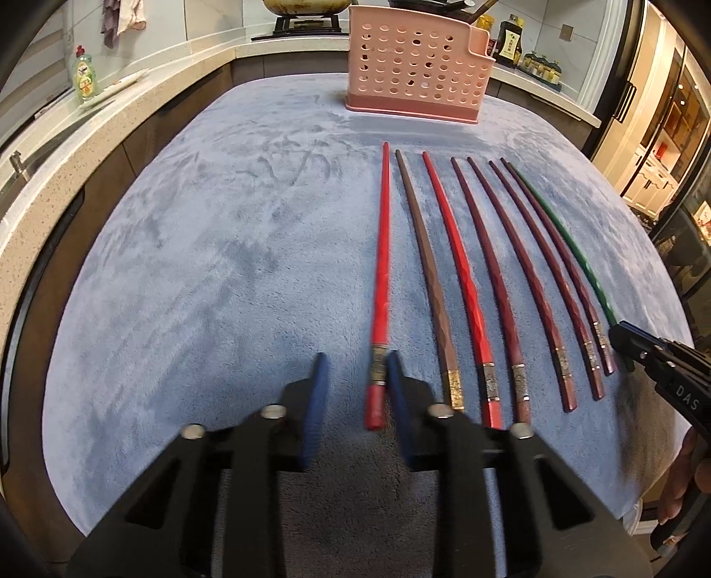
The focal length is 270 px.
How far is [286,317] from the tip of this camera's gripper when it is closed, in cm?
4.1

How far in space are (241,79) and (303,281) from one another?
0.774 meters

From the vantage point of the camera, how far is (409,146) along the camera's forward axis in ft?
0.789

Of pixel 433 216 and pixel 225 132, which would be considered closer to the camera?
pixel 433 216

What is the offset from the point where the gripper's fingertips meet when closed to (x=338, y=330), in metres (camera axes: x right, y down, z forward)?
(-0.009, -0.014, 0.003)

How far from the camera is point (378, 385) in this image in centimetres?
11.9

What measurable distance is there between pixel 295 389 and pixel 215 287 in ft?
0.282

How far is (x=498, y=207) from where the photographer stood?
195mm

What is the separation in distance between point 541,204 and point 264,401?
0.274 metres

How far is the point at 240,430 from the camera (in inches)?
2.58

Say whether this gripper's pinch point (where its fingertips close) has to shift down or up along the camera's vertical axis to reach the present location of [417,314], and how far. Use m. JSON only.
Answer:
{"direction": "up", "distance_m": 0.021}

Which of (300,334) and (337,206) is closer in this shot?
(300,334)

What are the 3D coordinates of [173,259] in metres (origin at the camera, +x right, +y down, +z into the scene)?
(-0.121, -0.019, 0.151)

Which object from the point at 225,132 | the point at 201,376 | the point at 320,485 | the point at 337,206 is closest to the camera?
the point at 320,485

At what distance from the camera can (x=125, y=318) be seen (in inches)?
4.94

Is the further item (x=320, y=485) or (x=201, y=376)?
(x=201, y=376)

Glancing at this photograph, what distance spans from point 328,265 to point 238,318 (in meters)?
0.058

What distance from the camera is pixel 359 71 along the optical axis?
0.249m

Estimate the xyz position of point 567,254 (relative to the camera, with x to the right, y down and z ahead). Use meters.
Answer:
(0.172, -0.027, 0.173)

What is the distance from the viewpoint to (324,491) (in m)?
0.092

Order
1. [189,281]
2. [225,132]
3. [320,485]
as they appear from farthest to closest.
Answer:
1. [225,132]
2. [189,281]
3. [320,485]

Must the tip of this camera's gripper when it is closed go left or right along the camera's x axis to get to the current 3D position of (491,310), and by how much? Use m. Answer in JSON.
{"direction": "right", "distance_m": 0.079}

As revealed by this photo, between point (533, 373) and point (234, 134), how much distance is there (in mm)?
345

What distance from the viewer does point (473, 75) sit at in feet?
0.797

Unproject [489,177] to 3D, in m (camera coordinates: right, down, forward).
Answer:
(0.127, -0.106, 0.223)

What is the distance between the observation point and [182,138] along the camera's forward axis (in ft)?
0.829

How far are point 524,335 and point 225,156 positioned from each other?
0.286 m
